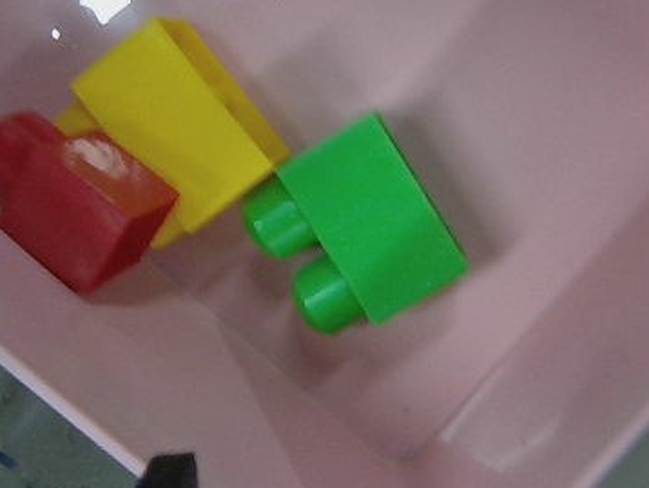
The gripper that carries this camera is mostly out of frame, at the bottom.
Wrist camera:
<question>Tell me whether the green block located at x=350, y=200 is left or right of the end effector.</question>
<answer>left</answer>
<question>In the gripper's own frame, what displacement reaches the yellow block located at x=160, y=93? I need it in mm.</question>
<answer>left 87, then up 68, then forward 126</answer>
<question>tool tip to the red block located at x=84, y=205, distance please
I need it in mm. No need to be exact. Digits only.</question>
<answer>150</answer>
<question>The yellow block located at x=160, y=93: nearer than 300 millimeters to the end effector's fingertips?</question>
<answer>Yes</answer>
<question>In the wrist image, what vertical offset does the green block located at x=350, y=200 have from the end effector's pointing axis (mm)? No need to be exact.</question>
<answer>up 33</answer>
